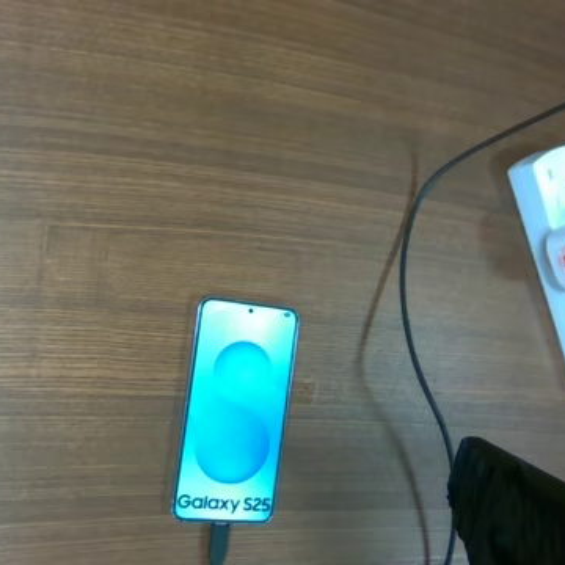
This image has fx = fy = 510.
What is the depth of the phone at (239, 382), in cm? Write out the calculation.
Actual size: about 14.5 cm
Opposite edges: (222, 521), (250, 303)
Apparent size = sqrt((250 - 222)^2 + (521 - 303)^2) = 220 px
Distance from the camera = focal length * actual size / apparent size = 510 * 14.5 / 220 = 33.6 cm
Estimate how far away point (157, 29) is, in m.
0.340
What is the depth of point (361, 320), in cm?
37.3
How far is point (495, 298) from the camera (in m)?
0.405
